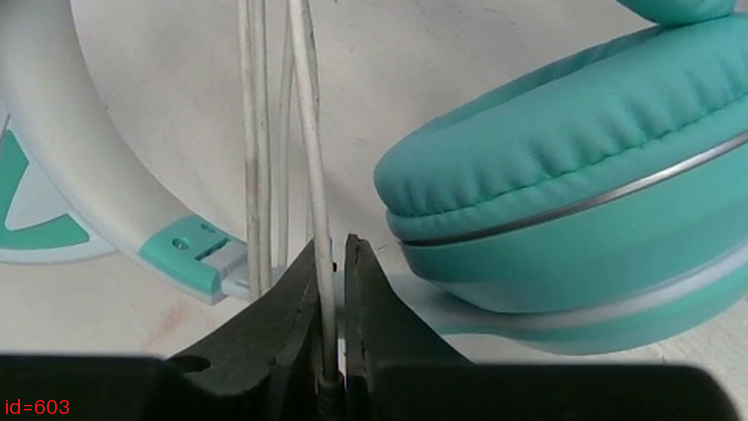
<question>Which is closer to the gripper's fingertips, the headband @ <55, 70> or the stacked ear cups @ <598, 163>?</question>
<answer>The stacked ear cups.</answer>
